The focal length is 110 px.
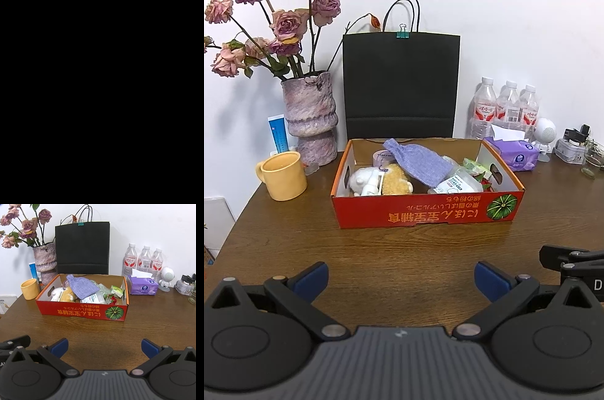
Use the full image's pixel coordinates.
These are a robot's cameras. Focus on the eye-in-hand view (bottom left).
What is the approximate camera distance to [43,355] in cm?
6.8

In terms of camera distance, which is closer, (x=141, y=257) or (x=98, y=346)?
(x=98, y=346)

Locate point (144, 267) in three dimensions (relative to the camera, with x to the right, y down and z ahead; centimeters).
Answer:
(23.1, -18.2, 52.2)

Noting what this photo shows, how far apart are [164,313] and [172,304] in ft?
0.308

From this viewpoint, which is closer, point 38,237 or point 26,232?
point 26,232

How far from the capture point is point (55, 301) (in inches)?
13.81

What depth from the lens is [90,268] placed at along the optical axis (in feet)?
1.659

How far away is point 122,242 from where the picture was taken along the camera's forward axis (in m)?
0.519

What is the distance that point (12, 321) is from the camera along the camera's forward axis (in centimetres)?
37.2

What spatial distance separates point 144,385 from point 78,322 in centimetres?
34.3

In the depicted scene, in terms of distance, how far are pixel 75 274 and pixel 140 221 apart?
1.411ft

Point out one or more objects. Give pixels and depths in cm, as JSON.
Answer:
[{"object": "purple tissue pack", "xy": [142, 287], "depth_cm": 47.5}]

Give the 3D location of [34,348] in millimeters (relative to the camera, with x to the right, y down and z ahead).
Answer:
(-199, 135, 280)

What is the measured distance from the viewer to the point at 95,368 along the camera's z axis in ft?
0.795

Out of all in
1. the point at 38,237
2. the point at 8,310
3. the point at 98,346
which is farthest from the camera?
the point at 38,237

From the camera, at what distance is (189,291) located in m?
0.515

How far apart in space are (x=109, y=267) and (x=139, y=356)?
49.4 cm

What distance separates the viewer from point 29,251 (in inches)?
23.38
